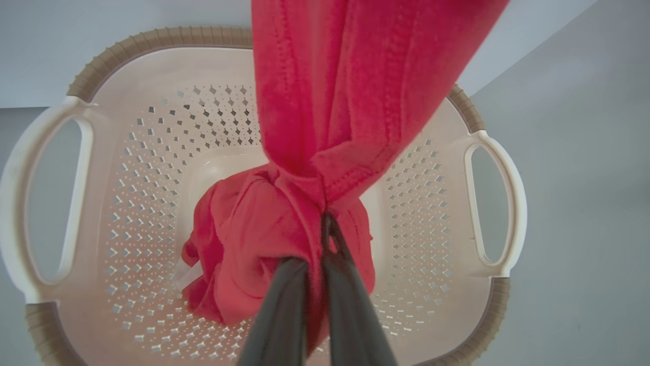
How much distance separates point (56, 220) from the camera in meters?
0.176

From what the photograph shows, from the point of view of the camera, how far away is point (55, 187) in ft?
0.580

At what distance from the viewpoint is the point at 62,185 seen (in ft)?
0.601

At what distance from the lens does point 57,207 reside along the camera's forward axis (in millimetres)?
178

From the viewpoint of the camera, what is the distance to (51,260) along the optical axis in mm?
168
